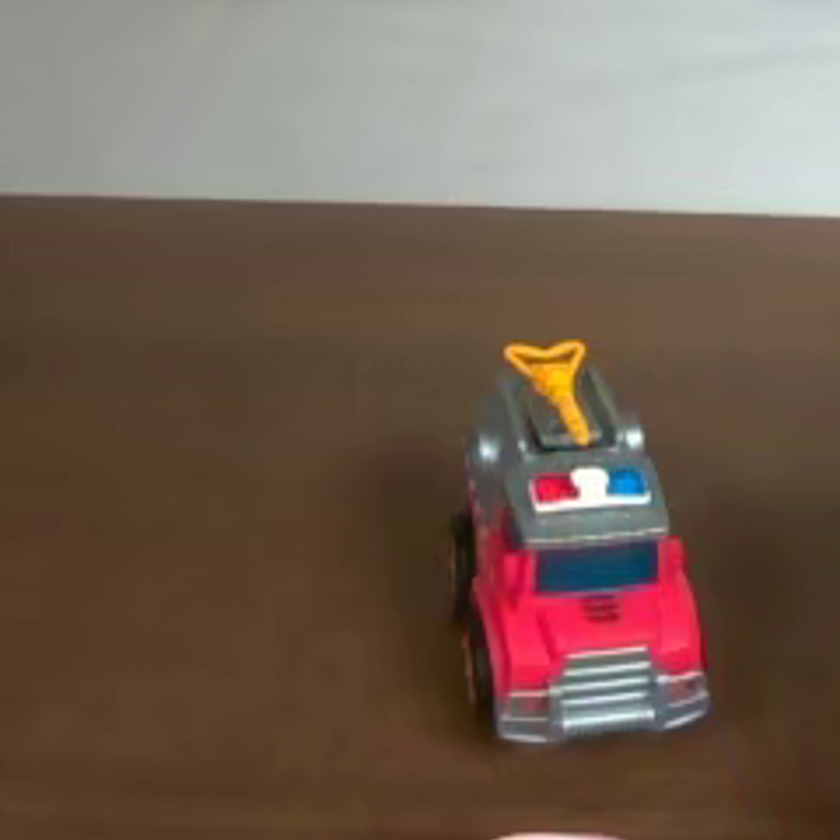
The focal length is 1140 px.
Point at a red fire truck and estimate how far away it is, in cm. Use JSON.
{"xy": [572, 593], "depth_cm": 29.8}
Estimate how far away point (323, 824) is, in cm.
28.3
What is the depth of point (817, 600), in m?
0.354
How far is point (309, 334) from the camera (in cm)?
50.1
